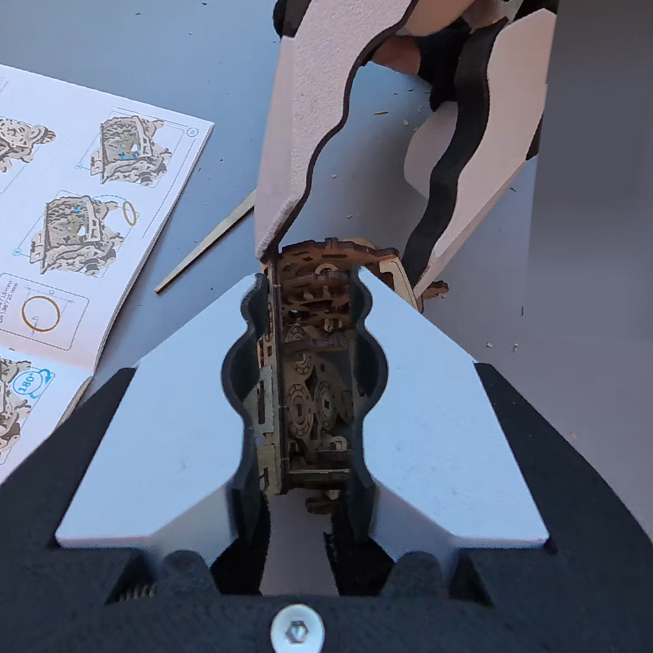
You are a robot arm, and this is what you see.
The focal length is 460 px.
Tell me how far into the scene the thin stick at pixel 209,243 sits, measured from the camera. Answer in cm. About 22.8 centimetres
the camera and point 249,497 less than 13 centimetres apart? Yes
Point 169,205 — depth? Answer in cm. About 23.4 centimetres
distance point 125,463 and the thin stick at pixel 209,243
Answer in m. About 0.169 metres
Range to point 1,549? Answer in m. About 0.061 metres
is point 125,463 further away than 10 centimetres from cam No
